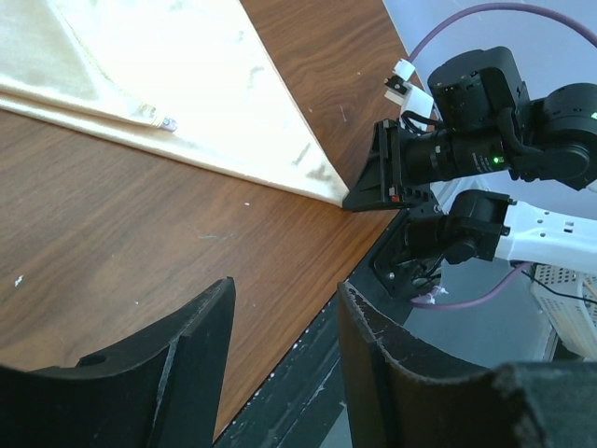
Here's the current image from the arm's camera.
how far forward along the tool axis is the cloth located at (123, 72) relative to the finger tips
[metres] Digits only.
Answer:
0.25
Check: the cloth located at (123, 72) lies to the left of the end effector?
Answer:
yep
